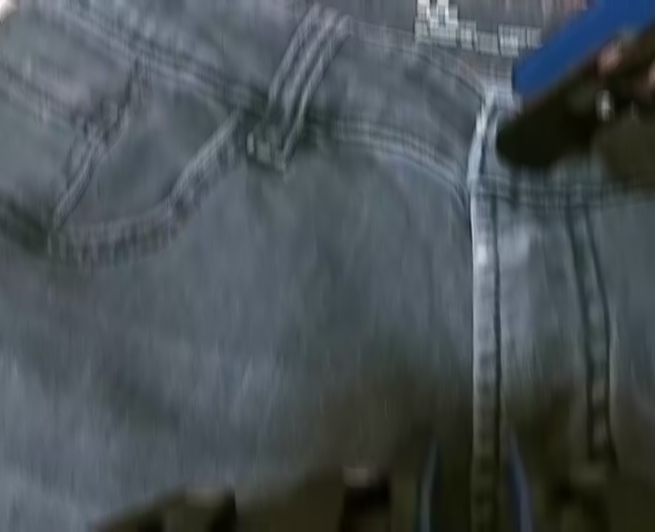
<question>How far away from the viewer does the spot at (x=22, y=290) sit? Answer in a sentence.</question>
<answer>The spot at (x=22, y=290) sits about 17.9 centimeters away.</answer>
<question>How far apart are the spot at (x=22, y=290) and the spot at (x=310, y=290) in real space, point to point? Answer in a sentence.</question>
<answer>The distance is about 8.0 centimeters.</answer>
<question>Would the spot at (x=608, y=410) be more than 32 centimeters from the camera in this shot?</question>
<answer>no</answer>
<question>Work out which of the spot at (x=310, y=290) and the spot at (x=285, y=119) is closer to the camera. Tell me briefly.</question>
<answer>The spot at (x=310, y=290), I think.</answer>
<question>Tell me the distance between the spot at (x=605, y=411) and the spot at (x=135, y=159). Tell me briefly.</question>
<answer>Approximately 13.5 centimeters.</answer>
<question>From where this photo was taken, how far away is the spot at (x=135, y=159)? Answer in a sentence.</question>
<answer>It's 18.4 centimeters away.</answer>
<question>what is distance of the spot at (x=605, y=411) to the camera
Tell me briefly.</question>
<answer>Close to 15.2 centimeters.</answer>
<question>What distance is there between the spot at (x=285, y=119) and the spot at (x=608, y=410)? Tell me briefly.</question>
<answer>Best guess: 11.8 centimeters.</answer>
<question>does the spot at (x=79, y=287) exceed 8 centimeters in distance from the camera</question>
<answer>yes</answer>
